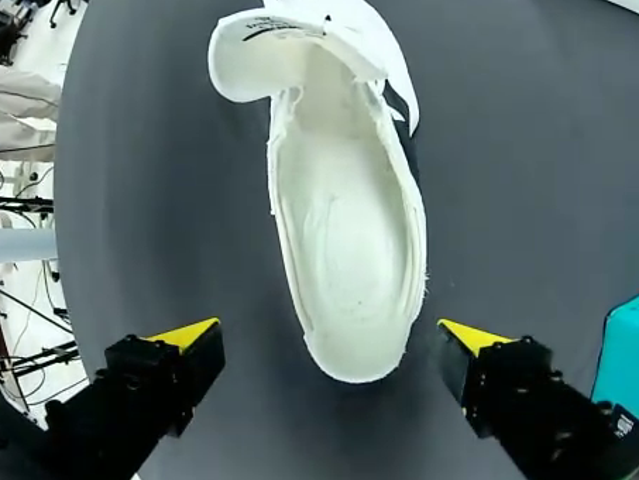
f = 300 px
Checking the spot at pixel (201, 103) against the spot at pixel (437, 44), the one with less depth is the spot at pixel (437, 44).
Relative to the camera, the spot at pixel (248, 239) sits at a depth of 0.25 meters.
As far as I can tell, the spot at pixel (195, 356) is 0.08 meters from the camera.
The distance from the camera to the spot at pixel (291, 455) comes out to 0.26 meters.
